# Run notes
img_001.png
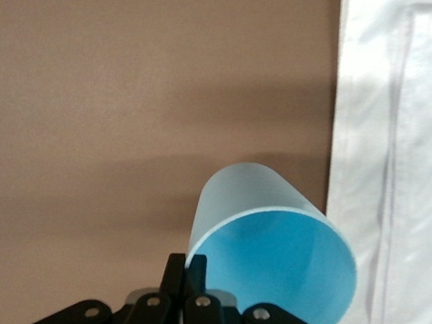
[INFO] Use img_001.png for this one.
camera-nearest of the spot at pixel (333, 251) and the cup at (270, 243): the spot at pixel (333, 251)
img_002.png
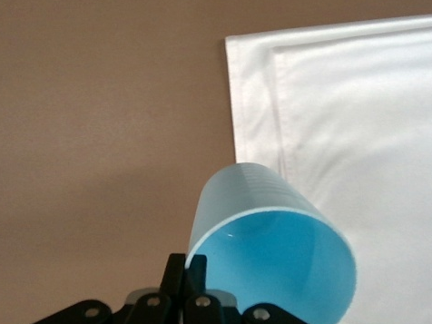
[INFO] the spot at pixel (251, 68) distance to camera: 341 millimetres
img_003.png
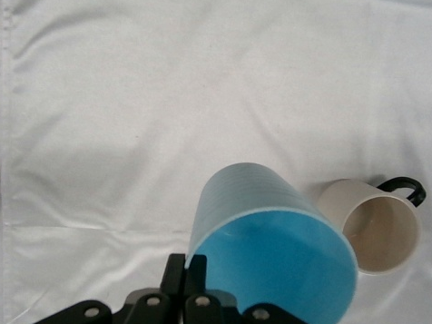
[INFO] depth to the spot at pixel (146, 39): 411 millimetres
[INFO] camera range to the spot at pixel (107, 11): 401 millimetres
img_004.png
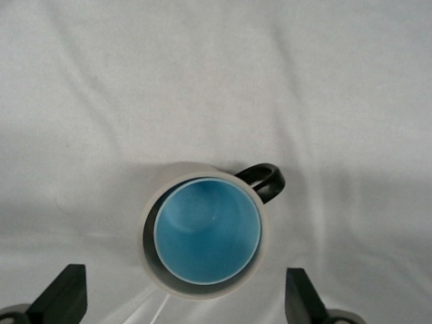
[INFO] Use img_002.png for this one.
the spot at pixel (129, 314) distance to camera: 110 millimetres
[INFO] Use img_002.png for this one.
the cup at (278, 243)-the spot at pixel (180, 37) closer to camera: the cup at (278, 243)
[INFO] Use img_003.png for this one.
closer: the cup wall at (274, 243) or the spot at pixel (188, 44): the cup wall at (274, 243)
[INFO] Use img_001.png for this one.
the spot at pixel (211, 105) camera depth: 259 millimetres
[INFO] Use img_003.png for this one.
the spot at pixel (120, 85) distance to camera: 417 millimetres
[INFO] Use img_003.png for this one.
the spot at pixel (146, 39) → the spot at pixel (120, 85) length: 63 millimetres
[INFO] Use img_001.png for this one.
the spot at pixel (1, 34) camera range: 248 millimetres
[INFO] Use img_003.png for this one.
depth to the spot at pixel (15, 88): 407 millimetres
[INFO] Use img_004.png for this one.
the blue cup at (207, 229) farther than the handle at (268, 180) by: 52 millimetres
